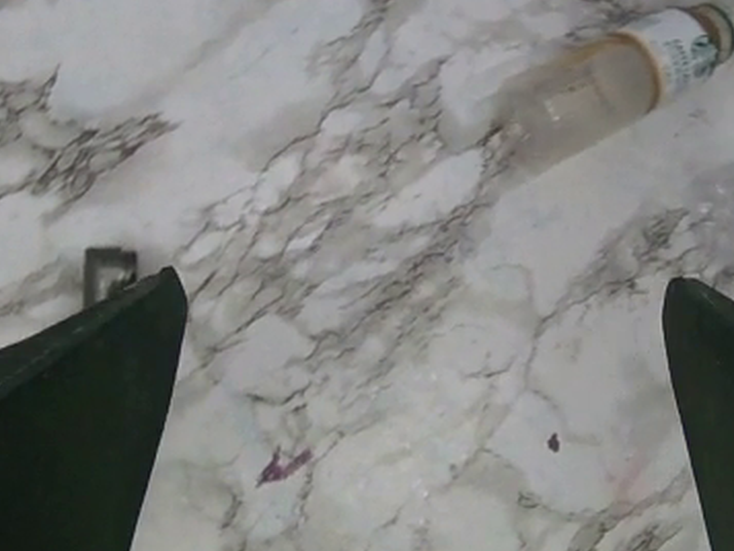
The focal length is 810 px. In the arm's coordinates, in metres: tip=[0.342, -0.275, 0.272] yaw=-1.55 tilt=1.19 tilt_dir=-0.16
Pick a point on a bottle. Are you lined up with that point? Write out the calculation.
Bottle: at (613, 79)
Where the gripper would land, going straight down: (213, 371)
Gap right in the picture ≈ 0.203 m
Gap up in the picture ≈ 0.166 m
Picture right, in the arm's axes = (cos(yaw), sin(yaw)) = (cos(-1.55), sin(-1.55)) = (0.021, -1.000)
Picture up, in the arm's axes = (-sin(yaw), cos(yaw)) = (1.000, 0.021)
Move = gap right × picture right + gap up × picture up = 0.203 × (0.021, -1.000) + 0.166 × (1.000, 0.021) = (0.170, -0.200) m
New position = tip + move = (0.342, -0.275) + (0.170, -0.200) = (0.512, -0.475) m
Length of the move = √(0.170² + (-0.200)²) = 0.262 m
Lined up (within 0.02 m)? 0.262 ≥ 0.02, so no
